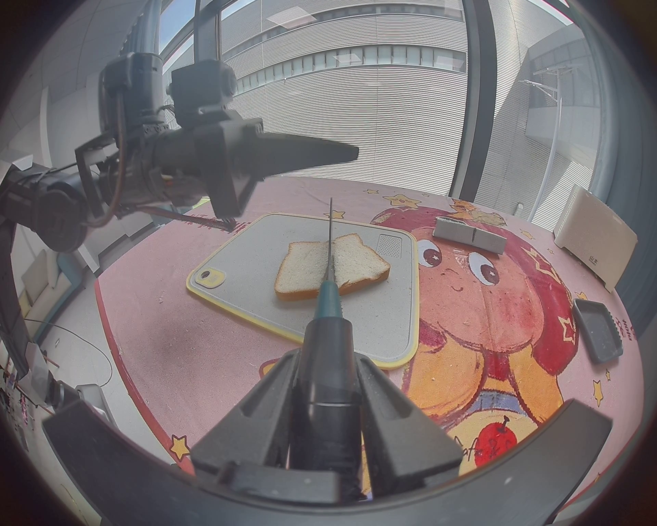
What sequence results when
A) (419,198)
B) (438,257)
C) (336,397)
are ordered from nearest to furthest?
(336,397) → (438,257) → (419,198)

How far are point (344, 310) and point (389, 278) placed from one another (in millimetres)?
62

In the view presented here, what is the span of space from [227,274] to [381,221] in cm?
24.1

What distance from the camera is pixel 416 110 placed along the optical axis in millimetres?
565

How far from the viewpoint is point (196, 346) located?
0.410ft

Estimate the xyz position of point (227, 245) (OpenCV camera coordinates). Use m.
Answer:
(-0.146, -0.026, 0.238)

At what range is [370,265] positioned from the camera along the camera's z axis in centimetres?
17.7

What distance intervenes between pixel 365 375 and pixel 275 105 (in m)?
1.22

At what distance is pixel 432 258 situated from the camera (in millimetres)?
207

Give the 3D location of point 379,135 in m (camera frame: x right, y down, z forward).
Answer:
(0.239, -0.598, 0.704)

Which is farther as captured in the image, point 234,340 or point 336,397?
point 234,340

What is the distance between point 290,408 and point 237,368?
8.1 centimetres

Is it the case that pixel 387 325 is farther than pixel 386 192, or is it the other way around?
pixel 386 192

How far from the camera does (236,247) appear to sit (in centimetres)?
23.2

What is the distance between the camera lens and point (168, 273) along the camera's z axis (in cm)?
19.9

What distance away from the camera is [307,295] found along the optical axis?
0.16 m

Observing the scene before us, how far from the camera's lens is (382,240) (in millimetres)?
233

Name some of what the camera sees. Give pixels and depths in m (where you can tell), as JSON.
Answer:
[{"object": "dark tray", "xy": [599, 329]}, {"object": "small white block", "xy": [468, 236], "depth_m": 0.219}, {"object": "bread", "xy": [305, 267], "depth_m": 0.176}]
